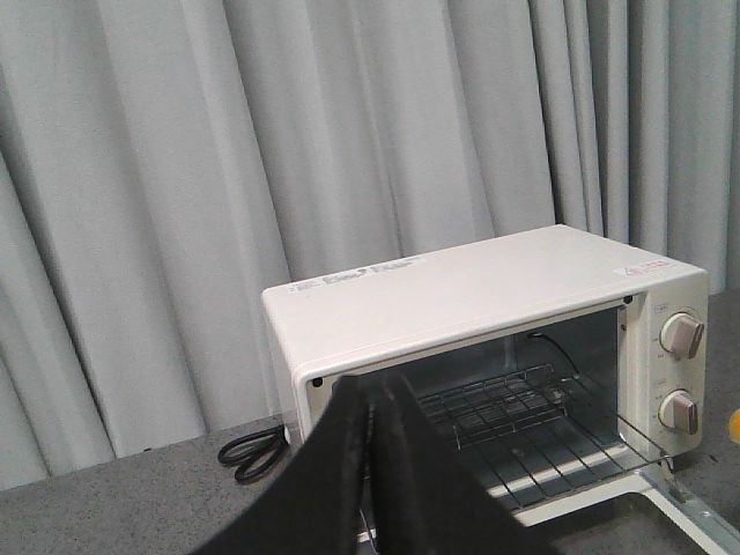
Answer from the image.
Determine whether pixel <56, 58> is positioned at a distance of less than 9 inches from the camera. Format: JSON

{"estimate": false}

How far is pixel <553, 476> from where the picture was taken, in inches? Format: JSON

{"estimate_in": 19.3}

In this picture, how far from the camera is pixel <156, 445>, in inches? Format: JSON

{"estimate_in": 27.2}

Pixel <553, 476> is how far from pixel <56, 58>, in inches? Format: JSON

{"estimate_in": 24.2}

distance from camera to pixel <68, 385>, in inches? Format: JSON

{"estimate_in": 25.2}

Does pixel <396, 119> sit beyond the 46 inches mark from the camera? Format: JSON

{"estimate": false}

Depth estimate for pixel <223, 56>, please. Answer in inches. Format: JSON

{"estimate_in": 24.1}

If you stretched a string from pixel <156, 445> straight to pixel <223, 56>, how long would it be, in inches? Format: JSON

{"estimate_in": 18.1}

